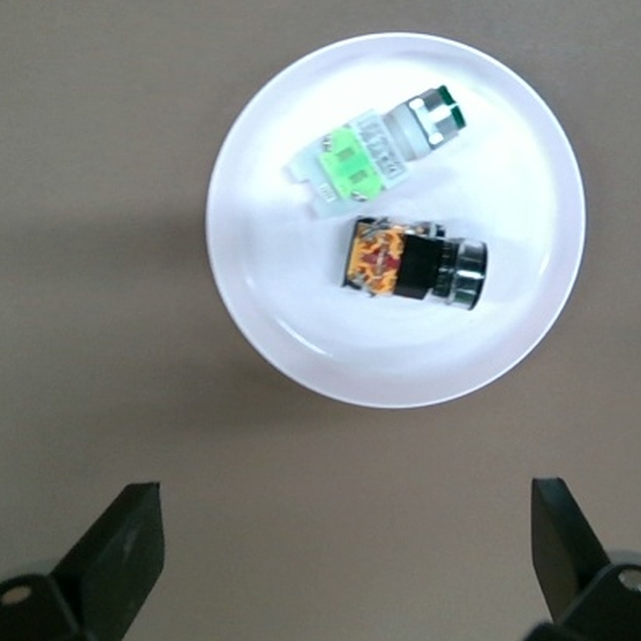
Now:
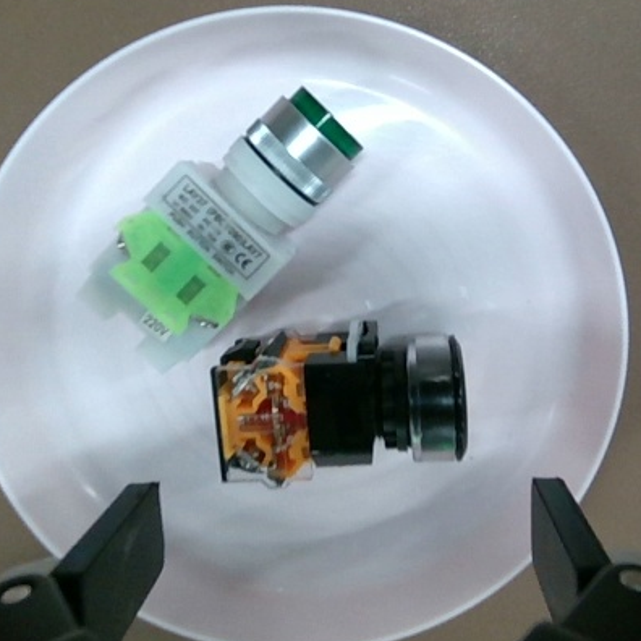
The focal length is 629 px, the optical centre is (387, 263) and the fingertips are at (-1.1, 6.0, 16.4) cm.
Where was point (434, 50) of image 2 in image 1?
[516, 83]
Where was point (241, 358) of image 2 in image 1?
[369, 222]
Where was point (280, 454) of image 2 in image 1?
[377, 280]
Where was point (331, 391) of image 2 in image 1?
[416, 252]
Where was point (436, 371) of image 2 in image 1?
[473, 258]
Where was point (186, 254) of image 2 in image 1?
[361, 157]
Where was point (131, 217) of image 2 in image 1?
[338, 129]
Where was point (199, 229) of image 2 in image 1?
[373, 145]
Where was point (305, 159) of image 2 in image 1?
[437, 123]
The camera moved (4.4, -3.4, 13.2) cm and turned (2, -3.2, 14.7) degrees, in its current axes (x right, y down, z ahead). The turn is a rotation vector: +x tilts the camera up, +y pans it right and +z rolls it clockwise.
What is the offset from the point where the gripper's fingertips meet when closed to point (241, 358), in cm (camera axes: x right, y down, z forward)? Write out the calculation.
Same point in image 1: (369, 222)
Lens distortion: small
With the camera's turn undone = (369, 222) rotated by (-2, 3.2, -14.7) degrees = (397, 245)
Parallax in x = 397 - 241 = 156 px
Pixels from centre = 397 - 387 = 10 px
Depth = (focal length * move right - pixels from centre * move ahead) / parallax = (629 * 4.4 - 10 * 13.2) / 156 = (2767.6 - 132) / 156 = 2635.6 / 156 = 16.9 cm
Right of the camera = (x - centre x) * depth / focal length = (241 - 387) * 16.9 / 629 = -3.9 cm
Down from the camera = (y - centre y) * depth / focal length = (358 - 263) * 16.9 / 629 = 2.6 cm
From the fingertips = (right, down, depth) - fingertips = (-3.9, 2.6, 16.9) - (-1.1, 6.0, 16.4) = (-2.8, -3.4, 0.5) cm
Would closing now pinch that exact spot? no
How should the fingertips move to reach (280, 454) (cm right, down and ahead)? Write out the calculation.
Same point in image 1: (377, 280)
Lens distortion: small
With the camera's turn undone = (377, 280) rotated by (-2, 3.2, -14.7) degrees = (419, 299)
Parallax in y = 299 - 454 = -155 px
Pixels from centre = 299 - 263 = 36 px
Depth = (focal length * move down - pixels from centre * move ahead) / parallax = (629 * (-3.4) - 36 * 13.2) / (-155) = (-2138.6 - 475.2) / (-155) = -2613.8 / (-155) = 16.9 cm
Right of the camera = (x - centre x) * depth / focal length = (280 - 387) * 16.9 / 629 = -2.9 cm
Down from the camera = (y - centre y) * depth / focal length = (454 - 263) * 16.9 / 629 = 5.1 cm
From the fingertips = (right, down, depth) - fingertips = (-2.9, 5.1, 16.9) - (-1.1, 6.0, 16.4) = (-1.8, -0.9, 0.5) cm
Would closing now pinch that exact spot? maybe
